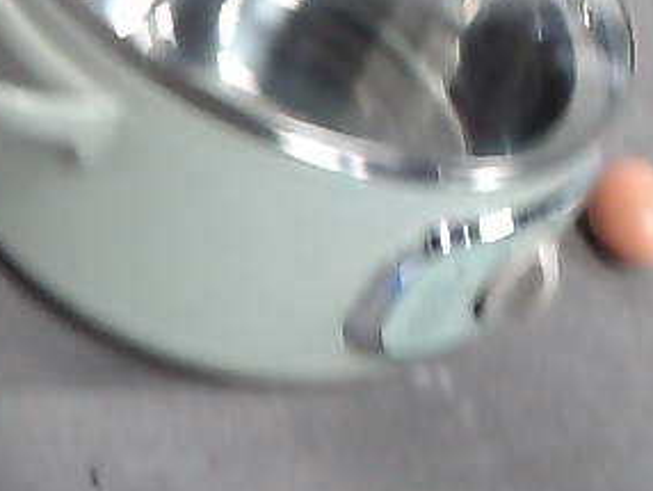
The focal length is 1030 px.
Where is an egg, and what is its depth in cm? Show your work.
Position in the image: (633, 208)
Endpoints: (632, 158), (632, 266)
Span in the image = 266 - 158 = 108 px
Physical span: about 5.9 cm
Distance from the camera = focal length * physical span / span in the image = 1030 * 5.9 / 108 = 56.3 cm
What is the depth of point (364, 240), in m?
0.320
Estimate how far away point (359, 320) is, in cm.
35.1
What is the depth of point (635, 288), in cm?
53.9
